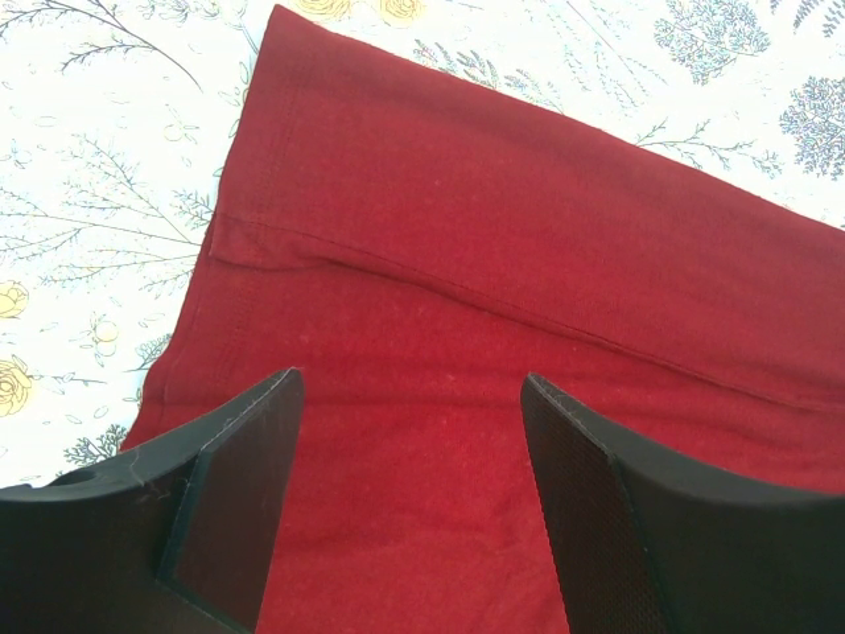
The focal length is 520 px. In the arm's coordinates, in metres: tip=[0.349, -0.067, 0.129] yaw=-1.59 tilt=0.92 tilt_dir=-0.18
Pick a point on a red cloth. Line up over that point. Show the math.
Red cloth: at (427, 238)
Spot straight below the gripper: (363, 363)
Error right in the picture ~ 0.030 m
Error up in the picture ~ 0.062 m
Picture right, in the arm's axes = (cos(yaw), sin(yaw)) = (cos(-1.59), sin(-1.59)) = (-0.019, -1.000)
Picture up, in the arm's axes = (-sin(yaw), cos(yaw)) = (1.000, -0.019)
Move = error right * picture right + error up * picture up = 0.030 * (-0.019, -1.000) + 0.062 * (1.000, -0.019) = (0.061, -0.031) m
New position = tip + move = (0.349, -0.067) + (0.061, -0.031) = (0.410, -0.098) m
Distance to move = sqrt(0.061**2 + (-0.031)**2) = 0.068 m
Lined up before moving (within 0.02 m)? 0.068 >= 0.02, so no
